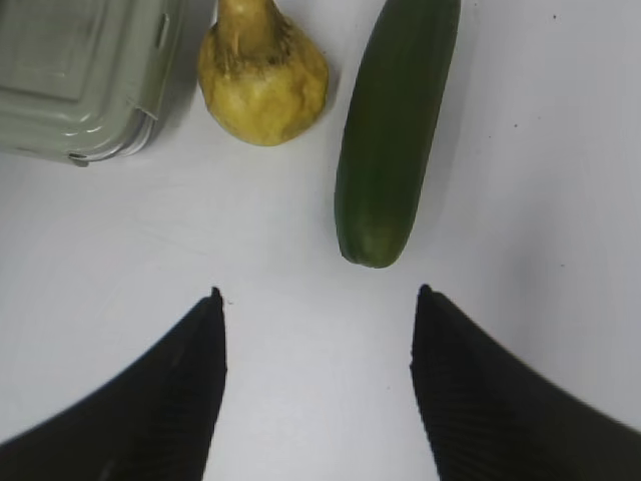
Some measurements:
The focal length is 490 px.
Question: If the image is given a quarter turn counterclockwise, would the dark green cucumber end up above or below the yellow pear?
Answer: above

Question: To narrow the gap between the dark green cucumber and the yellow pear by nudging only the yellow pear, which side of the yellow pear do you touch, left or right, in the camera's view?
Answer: left

